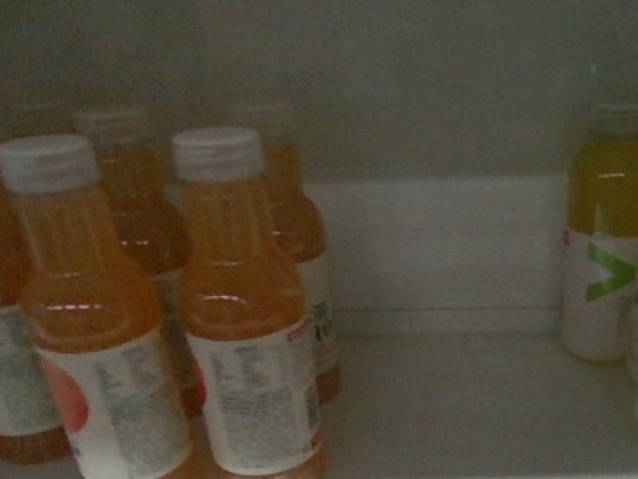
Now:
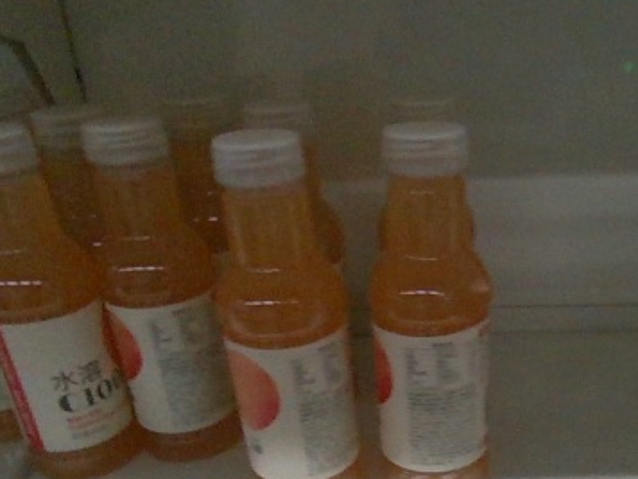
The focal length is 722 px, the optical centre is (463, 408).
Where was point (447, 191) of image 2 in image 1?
[243, 195]
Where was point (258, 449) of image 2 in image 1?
[79, 452]
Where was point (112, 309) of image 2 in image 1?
out of view
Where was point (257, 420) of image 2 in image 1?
[71, 423]
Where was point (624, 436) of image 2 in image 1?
[475, 440]
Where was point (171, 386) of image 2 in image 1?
[5, 389]
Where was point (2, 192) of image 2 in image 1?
out of view
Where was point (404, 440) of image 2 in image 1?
[224, 443]
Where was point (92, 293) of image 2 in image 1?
out of view
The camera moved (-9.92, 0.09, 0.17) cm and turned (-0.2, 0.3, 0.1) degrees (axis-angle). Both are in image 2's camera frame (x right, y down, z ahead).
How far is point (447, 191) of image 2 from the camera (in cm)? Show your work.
In image 1: (243, 195)
Lens distortion: small
With the camera's turn undone = (243, 195) rotated by (0.2, -0.3, -0.1) degrees = (238, 192)
Parallax in x = 238 - 447 = -209 px
Pixels from centre = 238 - 463 = -225 px
Depth = (focal length * move right - pixels from centre * move ahead) / parallax = (722 * (-9.92) - (-225) * 0.17) / (-209) = (-7162.24 - (-38.25)) / (-209) = -7123.99 / (-209) = 34.1 cm
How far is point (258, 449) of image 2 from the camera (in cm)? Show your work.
In image 1: (79, 452)
Lens distortion: small
With the camera's turn undone = (79, 452) rotated by (0.2, -0.3, -0.1) degrees = (74, 450)
Parallax in x = 74 - 258 = -184 px
Pixels from centre = 74 - 463 = -389 px
Depth = (focal length * move right - pixels from centre * move ahead) / parallax = (722 * (-9.92) - (-389) * 0.17) / (-184) = (-7162.24 - (-66.13)) / (-184) = -7096.11 / (-184) = 38.6 cm
